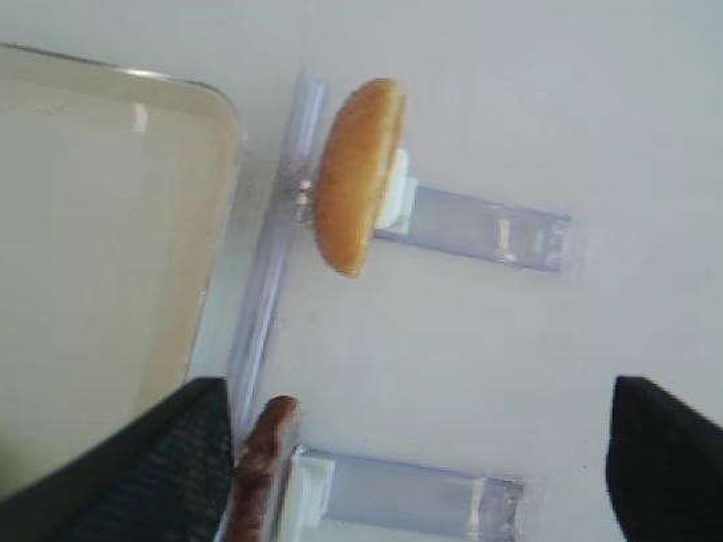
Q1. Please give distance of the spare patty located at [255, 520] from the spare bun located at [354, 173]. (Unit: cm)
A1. 14.1 centimetres

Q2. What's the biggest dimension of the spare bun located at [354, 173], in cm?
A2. 8.6 centimetres

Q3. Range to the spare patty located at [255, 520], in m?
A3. 0.250 metres

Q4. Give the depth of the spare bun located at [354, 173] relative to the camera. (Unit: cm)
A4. 26.3 centimetres

